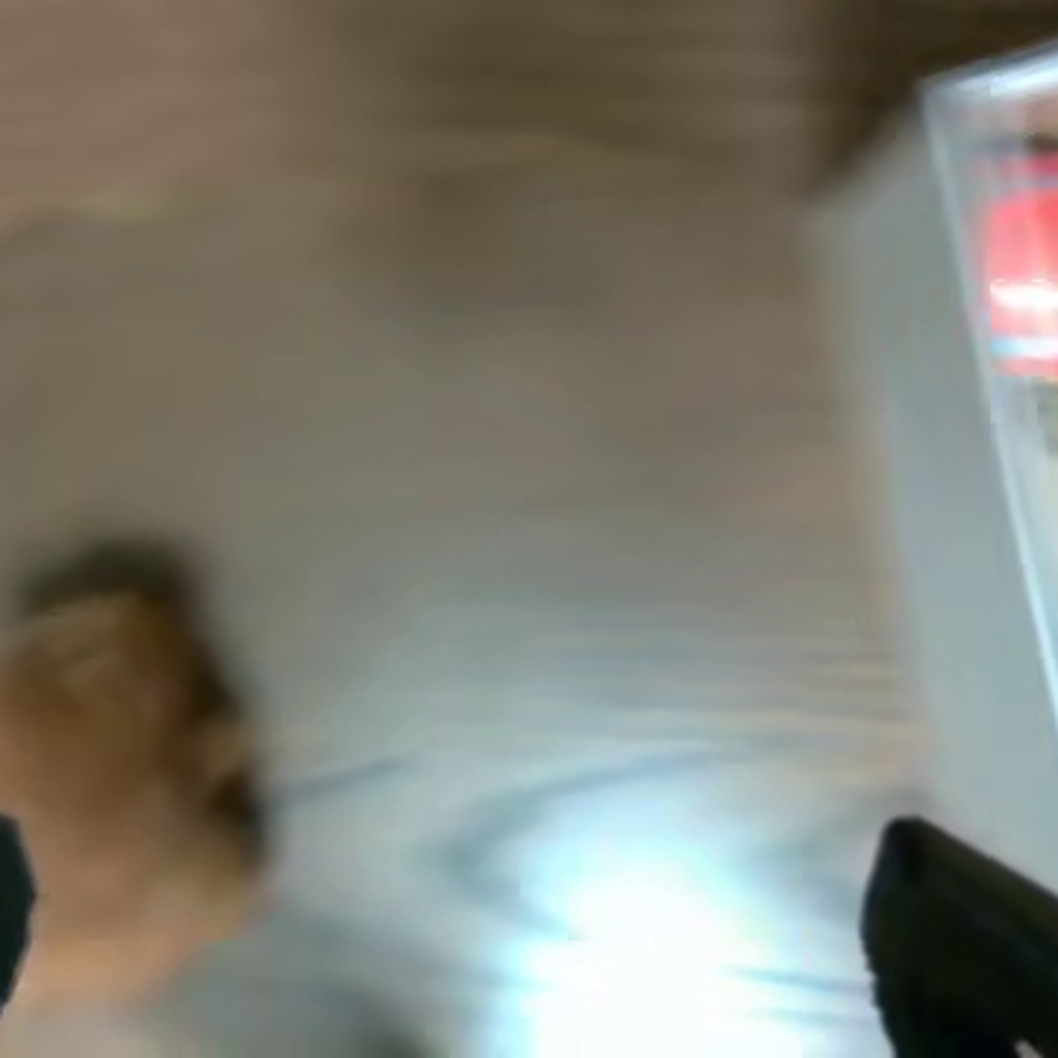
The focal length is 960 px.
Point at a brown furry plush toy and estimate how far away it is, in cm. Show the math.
Pixel: (95, 736)
Edges: (9, 643), (190, 956)
Span in the image = sqrt((190 - 9)^2 + (956 - 643)^2) = 362 px
Physical span ≈ 9.9 cm
Depth = focal length * physical span / span in the image = 960 * 9.9 / 362 = 26.3 cm
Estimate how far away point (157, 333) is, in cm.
31.2
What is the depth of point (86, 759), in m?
0.247
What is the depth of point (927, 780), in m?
0.297
